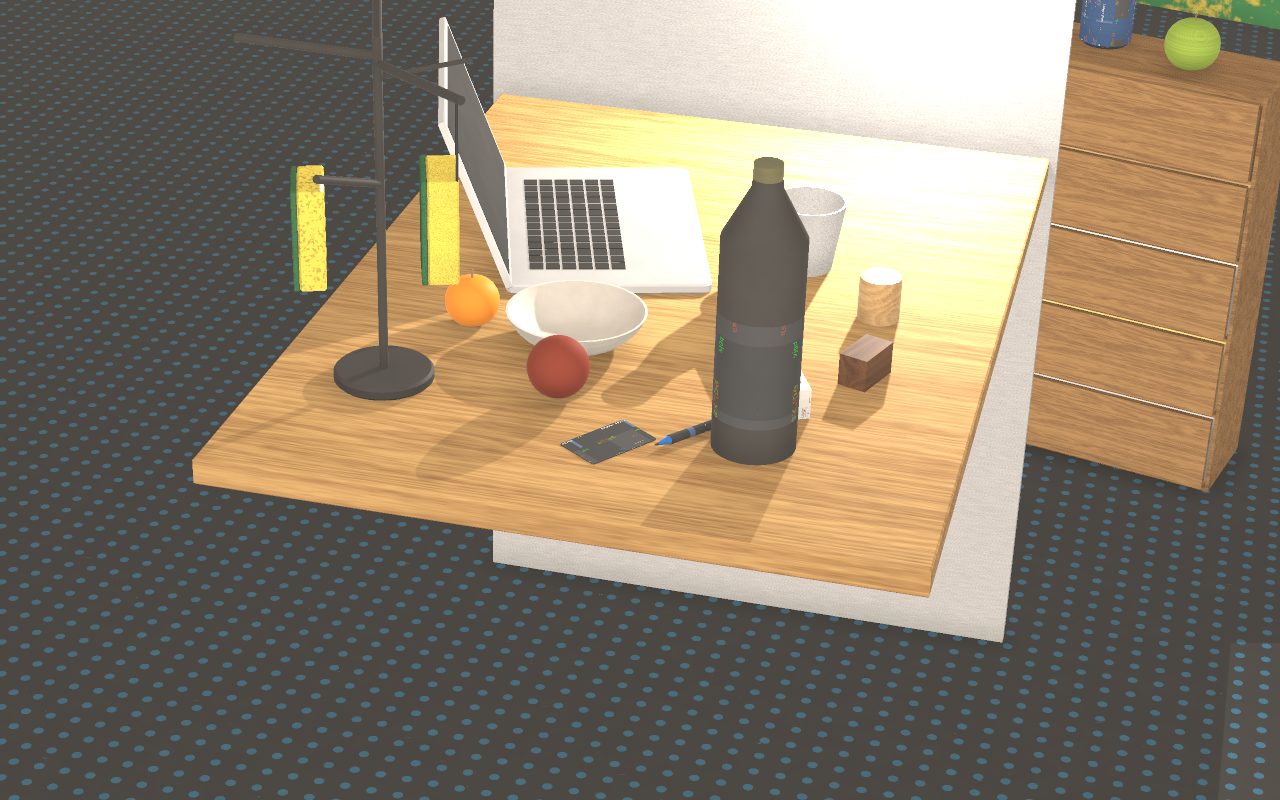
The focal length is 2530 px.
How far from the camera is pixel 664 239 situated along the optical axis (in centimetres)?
300.7

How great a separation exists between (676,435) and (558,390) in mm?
141

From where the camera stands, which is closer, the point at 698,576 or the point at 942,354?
the point at 942,354

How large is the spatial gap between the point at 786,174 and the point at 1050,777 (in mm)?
876

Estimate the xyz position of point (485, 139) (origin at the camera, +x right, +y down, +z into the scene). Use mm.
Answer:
(-188, -316, 3076)

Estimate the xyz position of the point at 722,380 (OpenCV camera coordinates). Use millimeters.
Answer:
(82, -19, 2530)

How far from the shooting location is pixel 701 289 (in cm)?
290.2

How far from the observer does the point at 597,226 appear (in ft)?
9.950

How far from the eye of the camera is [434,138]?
5.271m

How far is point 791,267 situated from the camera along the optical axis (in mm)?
2460

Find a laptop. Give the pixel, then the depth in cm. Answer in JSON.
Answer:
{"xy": [572, 209], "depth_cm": 307.8}

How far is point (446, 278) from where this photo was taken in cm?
253.0

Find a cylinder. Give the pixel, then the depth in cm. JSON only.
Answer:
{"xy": [879, 296], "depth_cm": 282.5}

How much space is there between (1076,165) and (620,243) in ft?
3.834

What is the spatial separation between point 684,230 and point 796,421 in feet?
1.737

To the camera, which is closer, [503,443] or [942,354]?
[503,443]

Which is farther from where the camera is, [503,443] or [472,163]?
[472,163]

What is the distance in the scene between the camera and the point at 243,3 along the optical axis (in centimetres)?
598.0

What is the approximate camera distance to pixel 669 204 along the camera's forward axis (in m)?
3.100
